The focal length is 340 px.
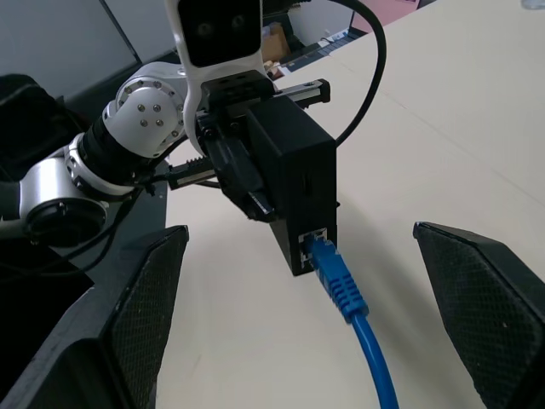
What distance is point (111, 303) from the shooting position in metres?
0.062

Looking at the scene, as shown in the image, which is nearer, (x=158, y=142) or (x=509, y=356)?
(x=509, y=356)

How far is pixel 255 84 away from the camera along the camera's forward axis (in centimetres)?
17.1

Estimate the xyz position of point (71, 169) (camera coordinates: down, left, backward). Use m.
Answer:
(-0.028, 0.164, -0.278)

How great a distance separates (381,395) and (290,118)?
95 mm

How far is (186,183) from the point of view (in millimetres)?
194

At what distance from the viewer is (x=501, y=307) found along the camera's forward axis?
0.212 ft

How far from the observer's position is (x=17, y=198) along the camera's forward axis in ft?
0.922

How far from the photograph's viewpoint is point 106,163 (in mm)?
265

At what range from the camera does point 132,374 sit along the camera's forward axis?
0.064 m

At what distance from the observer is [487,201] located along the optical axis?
0.309 meters

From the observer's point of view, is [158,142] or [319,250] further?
[158,142]

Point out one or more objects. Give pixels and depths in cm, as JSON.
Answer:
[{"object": "small black box", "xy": [294, 182], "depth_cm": 11.5}]

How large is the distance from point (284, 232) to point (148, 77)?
0.171 metres

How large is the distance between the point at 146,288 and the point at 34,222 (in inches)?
10.23

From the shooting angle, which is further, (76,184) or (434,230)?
(76,184)

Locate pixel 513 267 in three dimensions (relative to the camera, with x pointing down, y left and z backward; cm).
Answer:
(1.3, -5.1, -6.8)

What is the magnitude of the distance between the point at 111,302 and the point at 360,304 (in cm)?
7.2
